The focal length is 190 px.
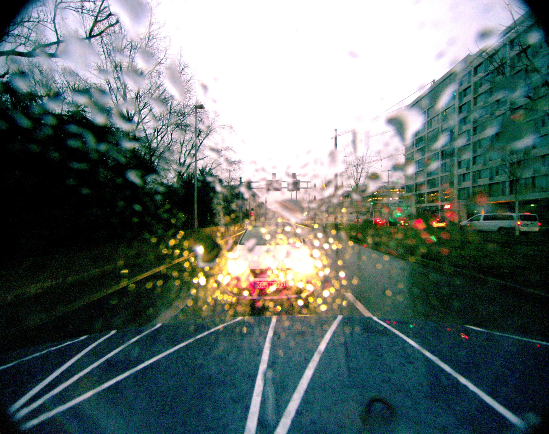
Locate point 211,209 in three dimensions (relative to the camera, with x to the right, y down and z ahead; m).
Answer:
(-7.10, -1.11, 21.43)

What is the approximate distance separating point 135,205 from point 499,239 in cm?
1975

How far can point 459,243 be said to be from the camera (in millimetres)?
10013

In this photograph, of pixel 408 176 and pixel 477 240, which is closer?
pixel 477 240

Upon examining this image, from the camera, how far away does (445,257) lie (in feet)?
22.6

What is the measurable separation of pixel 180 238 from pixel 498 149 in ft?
165

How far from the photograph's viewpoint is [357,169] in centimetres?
1360

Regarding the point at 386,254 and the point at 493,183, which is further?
the point at 493,183

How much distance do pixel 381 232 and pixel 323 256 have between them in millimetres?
11714

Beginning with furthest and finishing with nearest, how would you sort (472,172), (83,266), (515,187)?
1. (472,172)
2. (515,187)
3. (83,266)

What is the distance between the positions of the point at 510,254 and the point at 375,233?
8590 mm

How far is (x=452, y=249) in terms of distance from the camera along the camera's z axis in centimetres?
852

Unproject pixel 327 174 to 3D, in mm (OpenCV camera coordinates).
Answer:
(6395, -5485, 23814)

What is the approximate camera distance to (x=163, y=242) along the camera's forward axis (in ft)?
26.0

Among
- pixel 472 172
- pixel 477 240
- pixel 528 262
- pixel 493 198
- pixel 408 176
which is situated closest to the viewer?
pixel 528 262

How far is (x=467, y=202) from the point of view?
125 feet

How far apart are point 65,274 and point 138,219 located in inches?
172

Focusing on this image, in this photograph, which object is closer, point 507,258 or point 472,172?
point 507,258

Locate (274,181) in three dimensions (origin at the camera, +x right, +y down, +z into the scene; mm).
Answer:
(-190, -5668, 29000)

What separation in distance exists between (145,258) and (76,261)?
7.91ft

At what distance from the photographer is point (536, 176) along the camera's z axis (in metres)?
28.0

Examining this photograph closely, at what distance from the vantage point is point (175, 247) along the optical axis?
8861 millimetres

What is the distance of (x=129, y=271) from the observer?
5962mm
